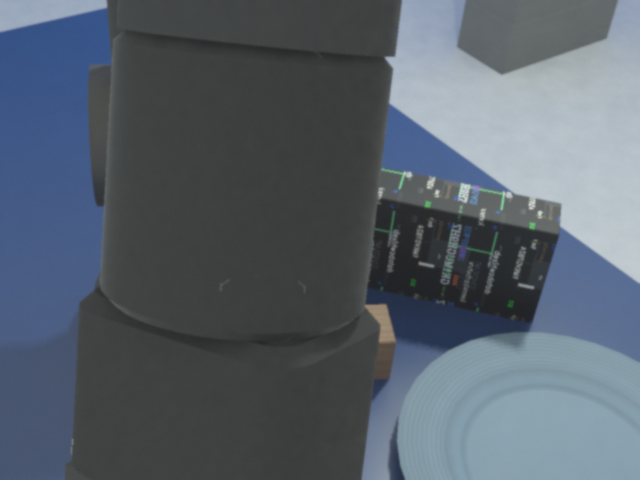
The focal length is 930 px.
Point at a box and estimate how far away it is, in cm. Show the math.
Position in the image: (462, 244)
Edges: (449, 305), (473, 185)
Size in the image = √((473 − 449)² + (305 − 185)²) = 122 px
Real size ≈ 10.1 cm
Depth = focal length × real size / size in the image = 930 × 10.1 / 122 = 77.0 cm
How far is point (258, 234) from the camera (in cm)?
21.4
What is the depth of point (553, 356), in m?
0.71
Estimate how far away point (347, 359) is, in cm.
24.0
